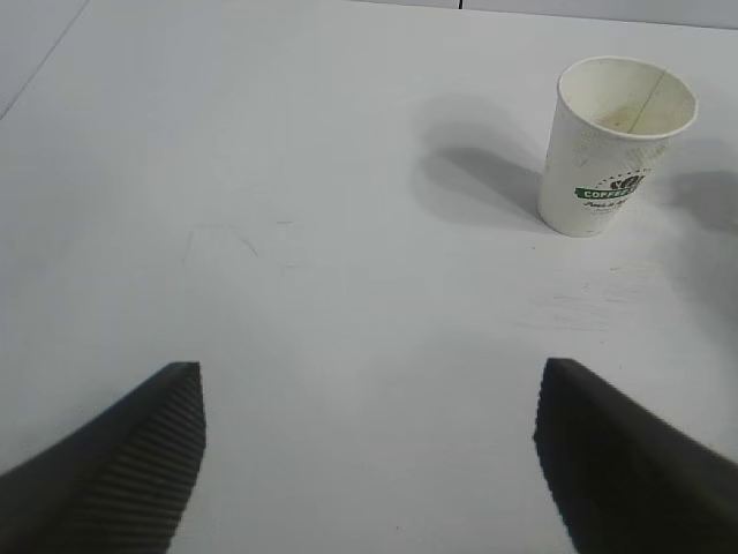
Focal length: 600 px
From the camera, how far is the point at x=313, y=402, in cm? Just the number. 38.3
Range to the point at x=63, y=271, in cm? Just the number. 44.0
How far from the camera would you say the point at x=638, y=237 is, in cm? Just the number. 47.2
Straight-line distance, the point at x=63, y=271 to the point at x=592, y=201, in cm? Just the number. 38.8
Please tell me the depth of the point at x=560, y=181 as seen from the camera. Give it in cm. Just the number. 43.4
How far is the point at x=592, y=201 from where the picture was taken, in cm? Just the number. 43.2
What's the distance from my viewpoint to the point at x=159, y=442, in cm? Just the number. 9.9
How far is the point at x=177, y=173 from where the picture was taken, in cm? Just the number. 50.3
